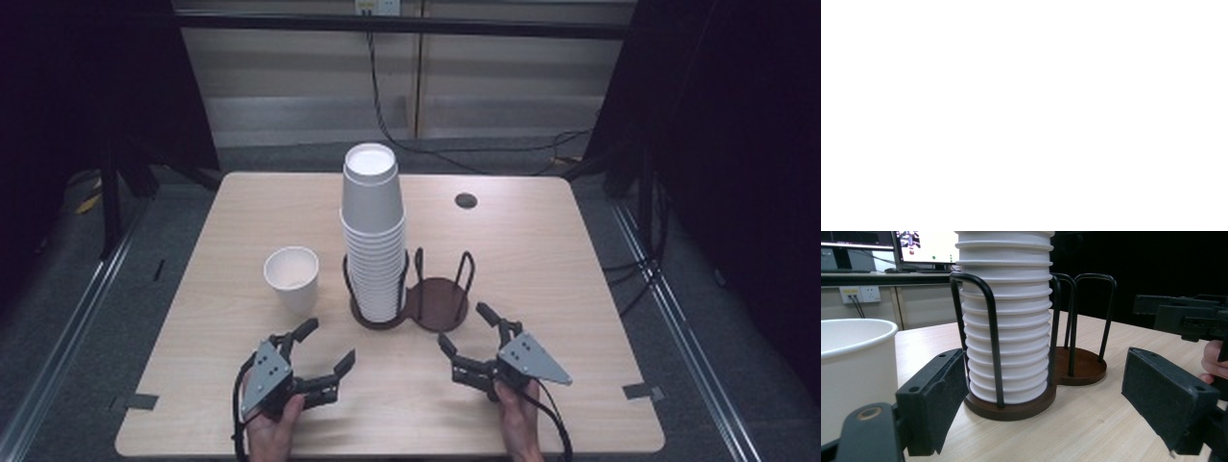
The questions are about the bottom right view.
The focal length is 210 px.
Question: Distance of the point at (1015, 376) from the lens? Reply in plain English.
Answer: Roughly 8 inches.

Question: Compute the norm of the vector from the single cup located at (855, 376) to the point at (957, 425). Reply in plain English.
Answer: Around 4 inches, point to point.

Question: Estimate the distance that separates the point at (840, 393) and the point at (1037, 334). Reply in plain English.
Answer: I get 6 inches.

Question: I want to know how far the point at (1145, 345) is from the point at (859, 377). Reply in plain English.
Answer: Roughly 17 inches in a straight line.

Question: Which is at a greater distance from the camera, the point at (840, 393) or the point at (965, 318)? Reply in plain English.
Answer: The point at (965, 318) is the farther one.

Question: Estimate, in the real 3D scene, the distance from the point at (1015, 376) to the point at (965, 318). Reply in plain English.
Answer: About 3 inches.

